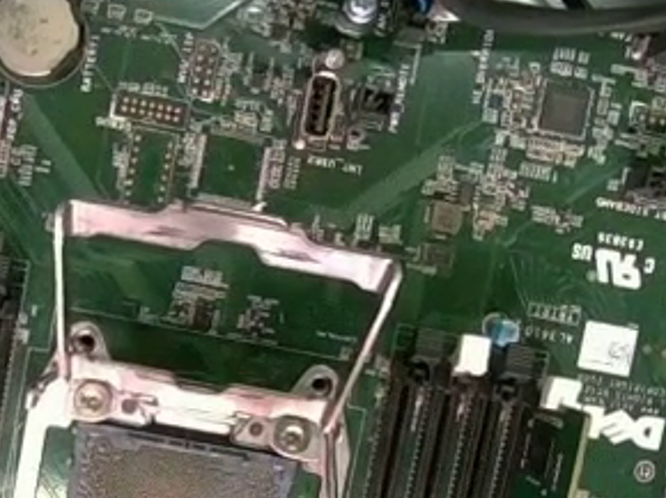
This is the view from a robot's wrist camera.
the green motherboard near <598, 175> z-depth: 222 millimetres
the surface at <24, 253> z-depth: 204 millimetres
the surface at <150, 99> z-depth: 208 millimetres
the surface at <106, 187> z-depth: 207 millimetres
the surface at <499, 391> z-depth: 207 millimetres
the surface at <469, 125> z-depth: 219 millimetres
